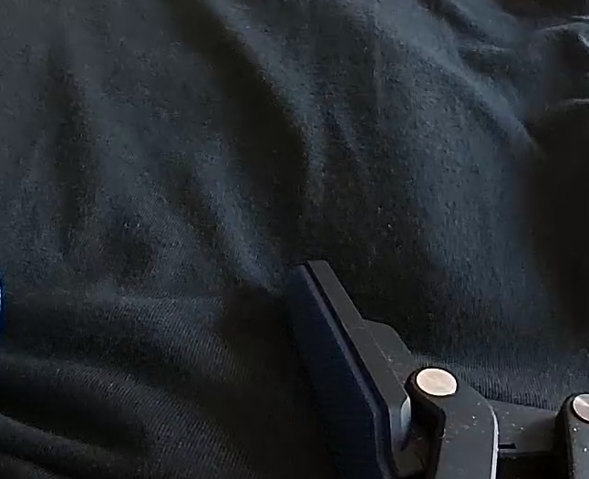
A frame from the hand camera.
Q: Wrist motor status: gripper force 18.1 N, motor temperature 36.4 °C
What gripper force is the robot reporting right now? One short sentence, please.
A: The gripper force is 18.1 N.
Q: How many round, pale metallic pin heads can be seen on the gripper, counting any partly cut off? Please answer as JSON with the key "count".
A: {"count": 2}
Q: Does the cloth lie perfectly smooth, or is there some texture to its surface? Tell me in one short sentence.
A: The cloth is rumpled, with soft folds and creases across it.
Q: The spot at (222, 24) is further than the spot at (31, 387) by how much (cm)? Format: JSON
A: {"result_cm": 6.6}
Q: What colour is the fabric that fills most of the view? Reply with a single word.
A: Black
